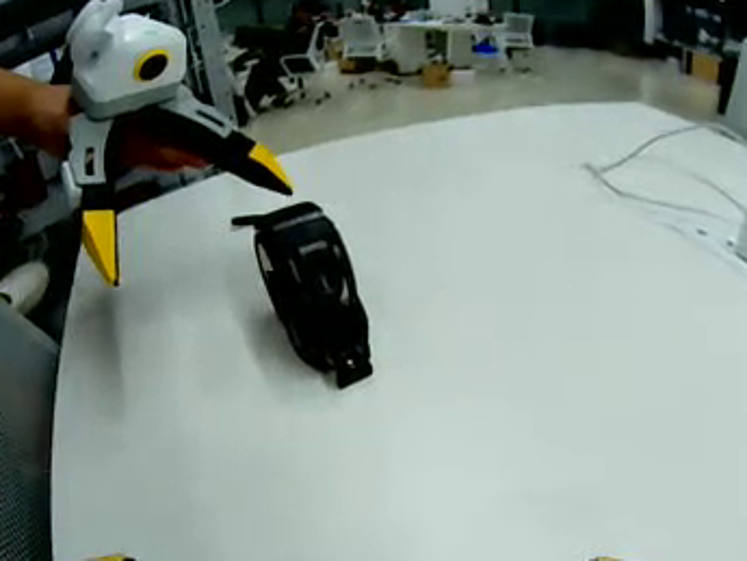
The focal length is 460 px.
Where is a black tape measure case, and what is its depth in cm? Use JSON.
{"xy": [299, 250], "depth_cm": 24.1}
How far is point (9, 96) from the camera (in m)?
0.246
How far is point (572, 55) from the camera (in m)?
4.233
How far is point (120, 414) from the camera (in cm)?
26.3
